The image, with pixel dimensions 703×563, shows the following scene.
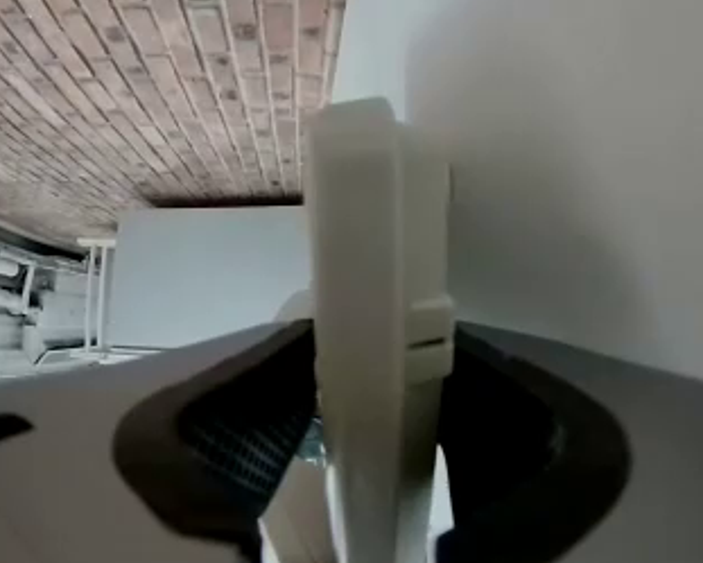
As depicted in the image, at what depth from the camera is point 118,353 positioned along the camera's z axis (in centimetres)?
107.4

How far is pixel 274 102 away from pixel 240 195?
2.084 ft

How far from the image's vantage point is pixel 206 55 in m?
0.49

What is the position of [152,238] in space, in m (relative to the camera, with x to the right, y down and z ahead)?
(-0.700, -0.116, 1.126)

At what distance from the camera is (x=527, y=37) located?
0.09 m

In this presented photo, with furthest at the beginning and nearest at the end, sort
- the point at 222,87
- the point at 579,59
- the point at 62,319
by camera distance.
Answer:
the point at 62,319, the point at 222,87, the point at 579,59

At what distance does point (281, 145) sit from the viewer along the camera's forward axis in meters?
0.87

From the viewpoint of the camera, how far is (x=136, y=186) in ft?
3.53

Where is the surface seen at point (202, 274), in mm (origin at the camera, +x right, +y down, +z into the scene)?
(-501, -5, 1136)

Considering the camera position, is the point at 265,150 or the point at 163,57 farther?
the point at 265,150

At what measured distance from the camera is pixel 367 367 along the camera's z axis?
0.08 meters

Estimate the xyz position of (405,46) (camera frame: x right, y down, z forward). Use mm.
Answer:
(39, -165, 201)

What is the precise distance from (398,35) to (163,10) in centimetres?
42.6

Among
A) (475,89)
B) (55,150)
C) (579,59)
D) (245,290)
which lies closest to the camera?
(579,59)

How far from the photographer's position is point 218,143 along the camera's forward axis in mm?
823

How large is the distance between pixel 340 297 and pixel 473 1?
0.14m

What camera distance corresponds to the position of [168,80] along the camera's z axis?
0.54m

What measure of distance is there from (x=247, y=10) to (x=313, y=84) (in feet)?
0.74

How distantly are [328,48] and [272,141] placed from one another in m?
0.38

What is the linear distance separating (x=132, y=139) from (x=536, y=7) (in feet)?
3.18

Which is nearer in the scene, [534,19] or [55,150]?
[534,19]

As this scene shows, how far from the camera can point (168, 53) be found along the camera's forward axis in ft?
1.54
